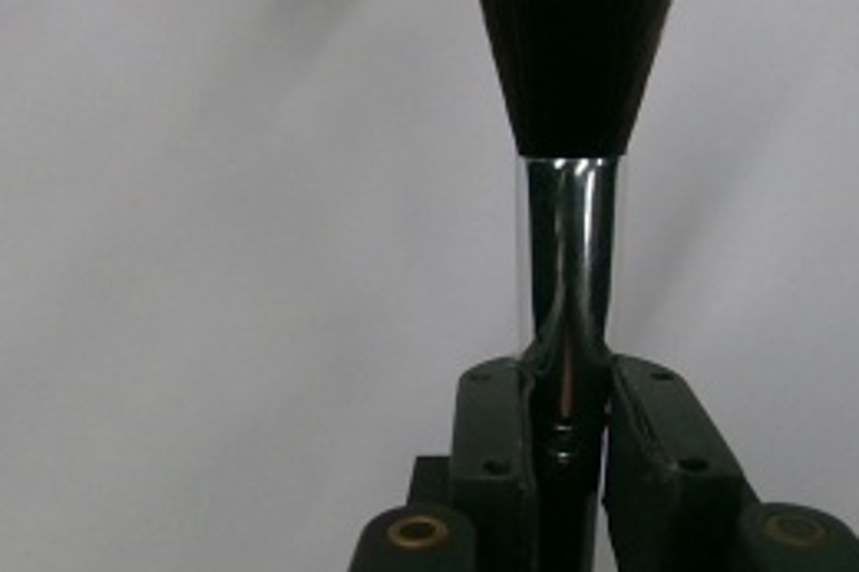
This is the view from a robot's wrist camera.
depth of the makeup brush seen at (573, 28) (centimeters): 7
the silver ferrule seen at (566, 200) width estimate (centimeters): 1
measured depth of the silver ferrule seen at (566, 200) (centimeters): 8
